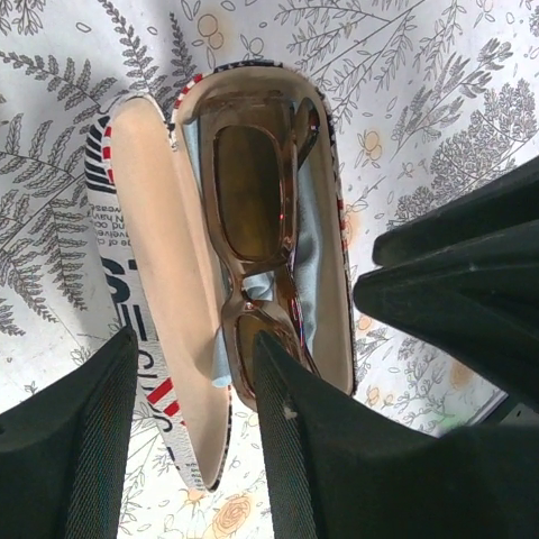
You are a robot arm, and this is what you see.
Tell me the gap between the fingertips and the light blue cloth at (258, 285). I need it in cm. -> 4.5
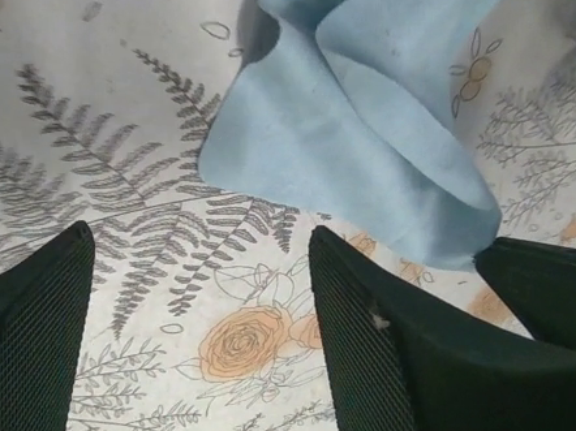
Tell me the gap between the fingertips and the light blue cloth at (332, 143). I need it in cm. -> 5.9
